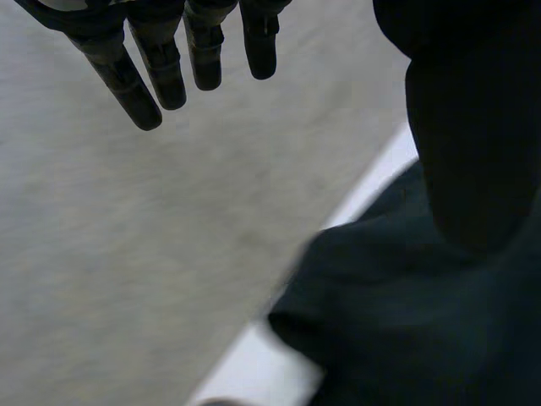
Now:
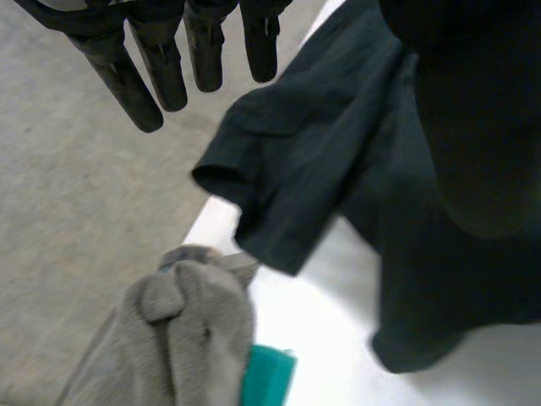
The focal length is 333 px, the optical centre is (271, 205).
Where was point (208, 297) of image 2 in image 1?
out of view
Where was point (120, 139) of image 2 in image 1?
[171, 248]
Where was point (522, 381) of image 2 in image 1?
out of view
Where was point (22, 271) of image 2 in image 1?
[19, 389]
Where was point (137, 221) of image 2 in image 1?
[166, 342]
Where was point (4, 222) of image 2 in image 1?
[22, 324]
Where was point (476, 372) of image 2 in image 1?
out of view
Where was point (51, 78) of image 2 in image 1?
[121, 180]
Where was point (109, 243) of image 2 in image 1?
[128, 365]
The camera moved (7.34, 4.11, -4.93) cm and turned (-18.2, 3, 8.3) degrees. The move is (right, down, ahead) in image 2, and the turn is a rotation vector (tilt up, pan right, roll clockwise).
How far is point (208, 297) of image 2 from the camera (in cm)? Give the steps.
Match in image 1: out of view, so can't triangulate
Depth by eye ≈ 35.3 cm
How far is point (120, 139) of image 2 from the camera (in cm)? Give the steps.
Match in image 1: (171, 248)
Lens distortion: small
With the camera's turn undone = (171, 248) rotated by (18.2, -3, -8.3) degrees = (151, 157)
Disparity in x = 151 − 120 = 31 px
Pixels from centre = 151 − 271 = -120 px
Depth = (focal length × move right − pixels from centre × move ahead) ÷ disparity = (333 × 7.34 − (-120) × (-4.93)) ÷ 31 = (2444.22 − 591.6) ÷ 31 = 1852.62 ÷ 31 = 59.8 cm
